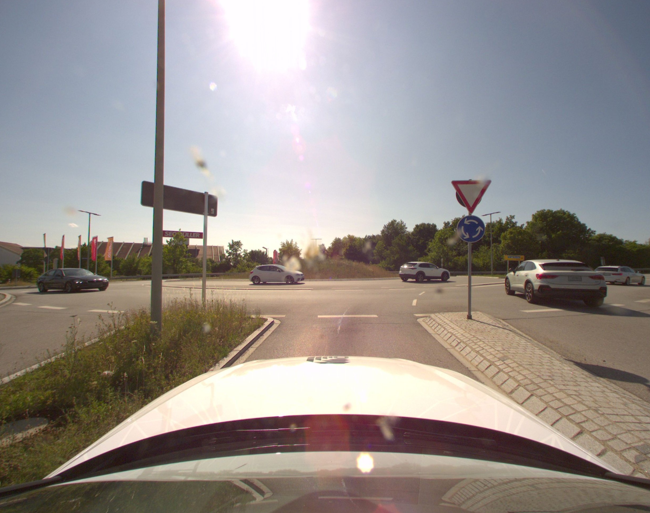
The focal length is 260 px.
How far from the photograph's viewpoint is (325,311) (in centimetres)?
756

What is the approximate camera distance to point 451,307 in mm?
8167

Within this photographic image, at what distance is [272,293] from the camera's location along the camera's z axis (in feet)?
39.9

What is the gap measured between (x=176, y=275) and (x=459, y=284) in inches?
1618

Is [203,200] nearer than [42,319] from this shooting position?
Yes

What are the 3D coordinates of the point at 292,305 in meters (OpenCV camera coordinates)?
(-1.08, 1.63, 8.46)

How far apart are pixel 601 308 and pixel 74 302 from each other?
19.0 meters

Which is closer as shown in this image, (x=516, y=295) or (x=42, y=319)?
(x=42, y=319)

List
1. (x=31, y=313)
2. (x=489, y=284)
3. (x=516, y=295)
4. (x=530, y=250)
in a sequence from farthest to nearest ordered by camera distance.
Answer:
(x=530, y=250)
(x=489, y=284)
(x=516, y=295)
(x=31, y=313)

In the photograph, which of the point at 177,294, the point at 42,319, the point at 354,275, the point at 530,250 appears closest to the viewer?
the point at 42,319

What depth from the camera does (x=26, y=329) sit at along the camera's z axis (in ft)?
19.6

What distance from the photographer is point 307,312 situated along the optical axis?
7.47m

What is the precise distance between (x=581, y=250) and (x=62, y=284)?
69.9 metres

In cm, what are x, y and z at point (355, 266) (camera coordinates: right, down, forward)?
(341, 113, 2975)

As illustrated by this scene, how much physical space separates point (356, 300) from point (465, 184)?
5597 mm

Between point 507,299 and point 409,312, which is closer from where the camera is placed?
point 409,312

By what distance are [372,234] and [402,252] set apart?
23790 millimetres

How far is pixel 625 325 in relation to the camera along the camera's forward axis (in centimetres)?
576

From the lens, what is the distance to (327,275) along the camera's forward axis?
2629 centimetres

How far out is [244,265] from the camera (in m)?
57.5

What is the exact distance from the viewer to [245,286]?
16.8 meters

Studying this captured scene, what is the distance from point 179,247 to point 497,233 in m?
68.2

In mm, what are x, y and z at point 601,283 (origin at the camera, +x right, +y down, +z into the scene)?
(8320, 802, 7788)
